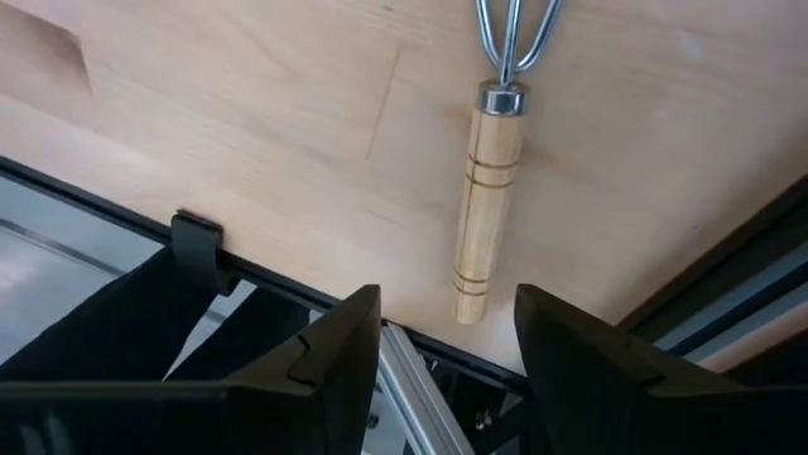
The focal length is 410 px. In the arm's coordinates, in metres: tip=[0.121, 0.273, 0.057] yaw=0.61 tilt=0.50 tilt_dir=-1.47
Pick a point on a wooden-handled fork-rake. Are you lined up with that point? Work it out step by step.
Wooden-handled fork-rake: at (486, 190)
Spot straight below the gripper: (468, 200)
Gap right in the image: about 0.005 m
Gap up in the image: about 0.005 m
Image right, in the arm's axes = (cos(yaw), sin(yaw)) = (cos(0.61), sin(0.61)) = (0.820, 0.573)
Image up, in the arm's axes = (-sin(yaw), cos(yaw)) = (-0.573, 0.820)
Move = gap right * image right + gap up * image up = 0.005 * (0.820, 0.573) + 0.005 * (-0.573, 0.820) = (0.001, 0.007) m
New position = tip + move = (0.121, 0.273) + (0.001, 0.007) = (0.122, 0.280) m
Length of the move = sqrt(0.001^2 + 0.007^2) = 0.007 m
Lined up (within 0.02 m)? 0.007 < 0.02, so yes
